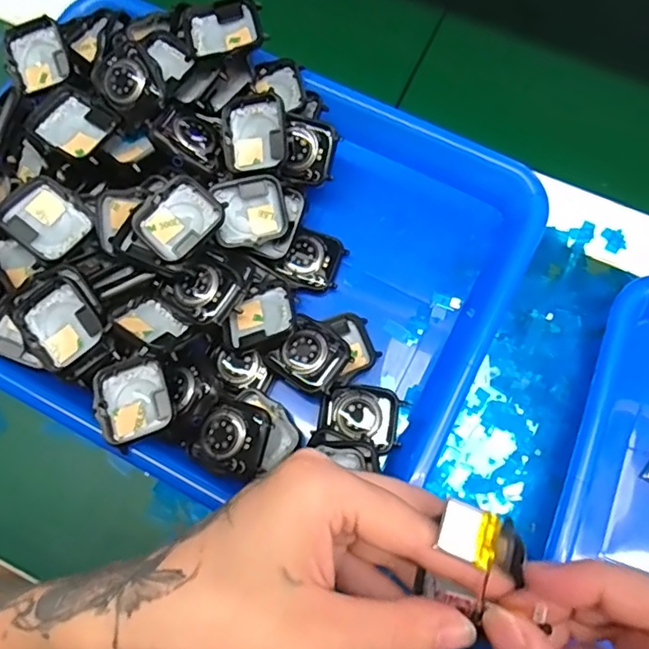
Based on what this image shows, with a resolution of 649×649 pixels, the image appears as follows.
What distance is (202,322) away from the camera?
0.296m

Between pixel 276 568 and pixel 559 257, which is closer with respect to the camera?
pixel 276 568

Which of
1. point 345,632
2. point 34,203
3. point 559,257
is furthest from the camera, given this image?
point 559,257

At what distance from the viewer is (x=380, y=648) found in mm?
186

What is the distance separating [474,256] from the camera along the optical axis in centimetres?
33.5

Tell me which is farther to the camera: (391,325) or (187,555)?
(391,325)

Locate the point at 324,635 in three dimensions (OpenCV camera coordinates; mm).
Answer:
(0, 102, 183)

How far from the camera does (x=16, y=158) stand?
32.8cm

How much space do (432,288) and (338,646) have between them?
206mm

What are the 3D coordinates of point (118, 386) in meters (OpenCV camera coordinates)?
(-0.110, 0.033, 0.297)

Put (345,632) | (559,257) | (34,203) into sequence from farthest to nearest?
(559,257), (34,203), (345,632)

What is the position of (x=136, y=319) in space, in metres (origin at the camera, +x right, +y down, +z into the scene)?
(-0.102, -0.003, 0.301)

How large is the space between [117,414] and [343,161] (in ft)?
0.654

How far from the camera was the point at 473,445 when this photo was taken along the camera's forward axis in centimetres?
30.8

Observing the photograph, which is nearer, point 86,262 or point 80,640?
point 80,640

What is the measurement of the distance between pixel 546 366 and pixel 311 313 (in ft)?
0.456

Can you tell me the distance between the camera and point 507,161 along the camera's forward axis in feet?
1.076

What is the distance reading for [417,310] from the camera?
33.0 cm

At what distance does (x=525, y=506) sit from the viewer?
11.84 inches

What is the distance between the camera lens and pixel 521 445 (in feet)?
1.011

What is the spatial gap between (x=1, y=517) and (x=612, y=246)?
394 mm

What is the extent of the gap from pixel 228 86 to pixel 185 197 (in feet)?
0.263

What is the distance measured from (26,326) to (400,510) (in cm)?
21.5
